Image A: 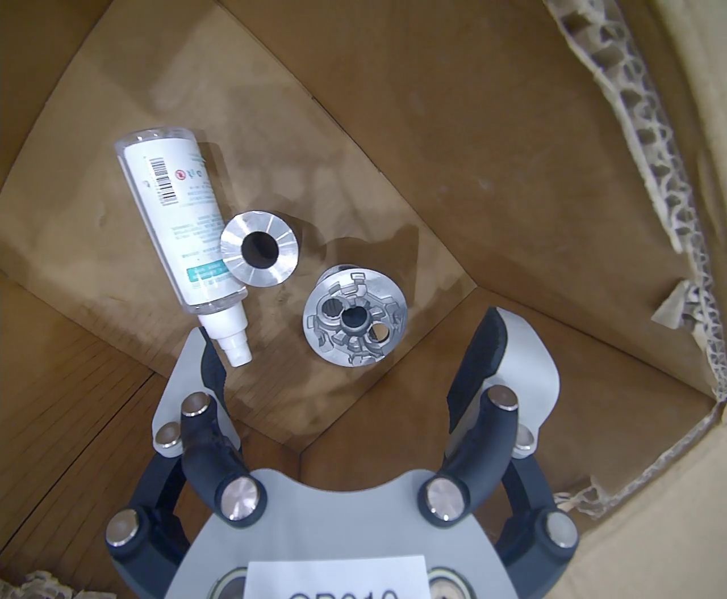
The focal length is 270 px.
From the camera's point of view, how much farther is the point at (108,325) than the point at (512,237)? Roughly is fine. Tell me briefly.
Around 3 inches, I think.
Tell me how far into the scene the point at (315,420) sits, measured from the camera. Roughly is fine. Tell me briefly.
Its depth is about 9 inches.
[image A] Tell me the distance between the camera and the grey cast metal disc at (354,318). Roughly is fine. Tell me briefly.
Roughly 6 inches.
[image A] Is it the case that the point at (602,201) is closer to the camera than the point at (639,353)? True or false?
true
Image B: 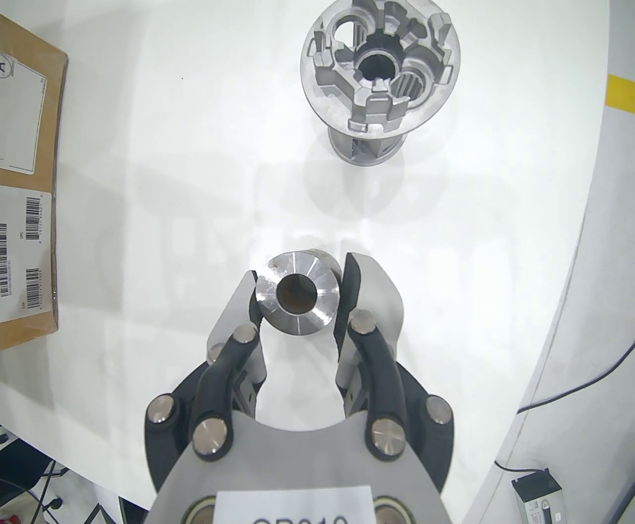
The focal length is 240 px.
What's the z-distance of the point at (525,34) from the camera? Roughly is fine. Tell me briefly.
It's about 5 inches away.
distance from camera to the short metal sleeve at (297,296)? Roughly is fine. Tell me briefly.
It's about 4 inches away.
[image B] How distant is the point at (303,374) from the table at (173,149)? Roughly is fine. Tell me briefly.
Somewhere around 7 inches.
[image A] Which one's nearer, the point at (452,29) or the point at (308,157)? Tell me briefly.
The closer one is the point at (452,29).
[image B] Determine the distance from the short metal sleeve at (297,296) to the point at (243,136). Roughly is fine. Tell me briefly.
roughly 4 inches
